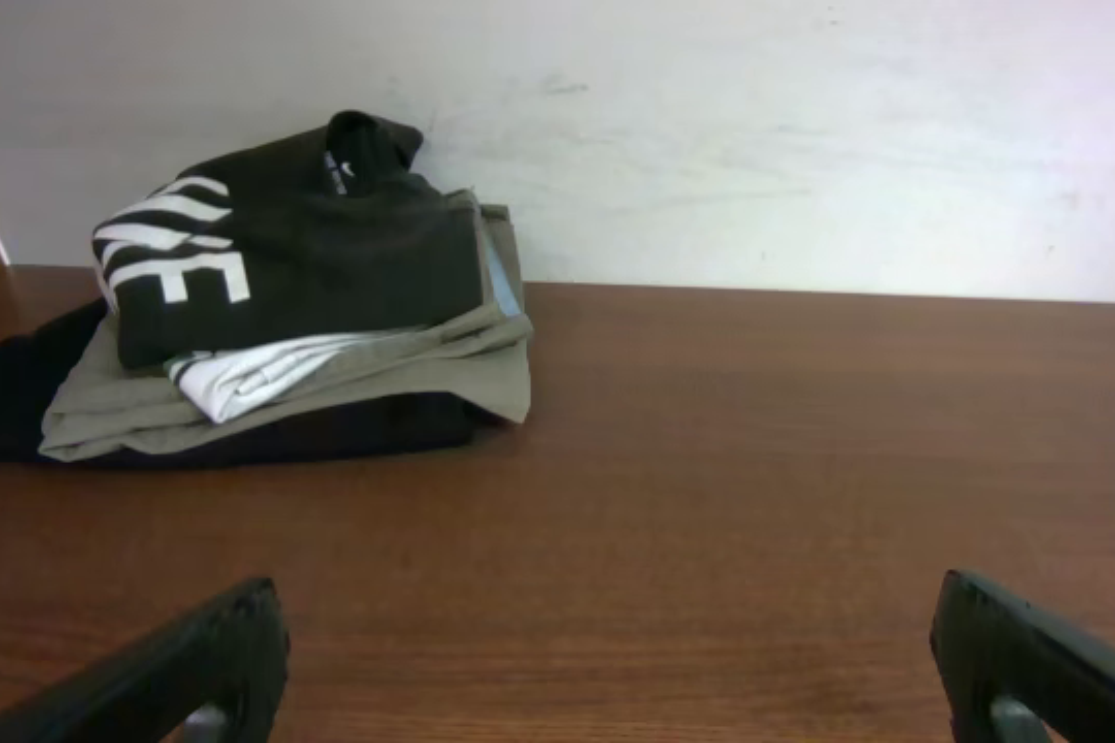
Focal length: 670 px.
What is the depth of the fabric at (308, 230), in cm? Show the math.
Real size: about 23.1 cm
Endpoints: (95, 262), (471, 206)
Apparent size = sqrt((471 - 95)^2 + (262 - 206)^2) = 380 px
Distance from the camera = focal length * real size / apparent size = 670 * 23.1 / 380 = 40.7 cm
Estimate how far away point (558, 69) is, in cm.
53.8
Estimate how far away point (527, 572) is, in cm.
32.4
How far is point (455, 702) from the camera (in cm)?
26.5
